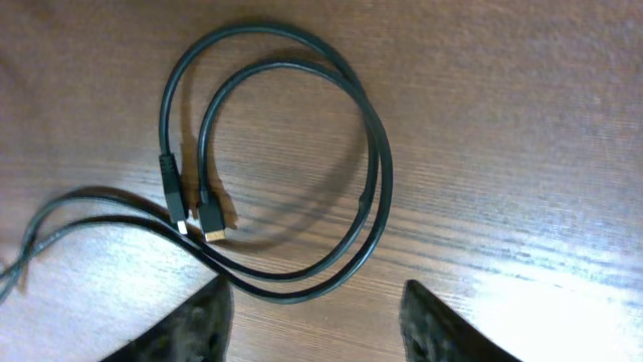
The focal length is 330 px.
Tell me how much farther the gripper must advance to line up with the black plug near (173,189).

11.4 cm.

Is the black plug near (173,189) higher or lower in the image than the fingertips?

Higher.

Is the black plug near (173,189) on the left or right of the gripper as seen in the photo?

Left.

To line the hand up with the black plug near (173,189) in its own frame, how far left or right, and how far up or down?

Left: 9.3 cm / down: 2.1 cm.

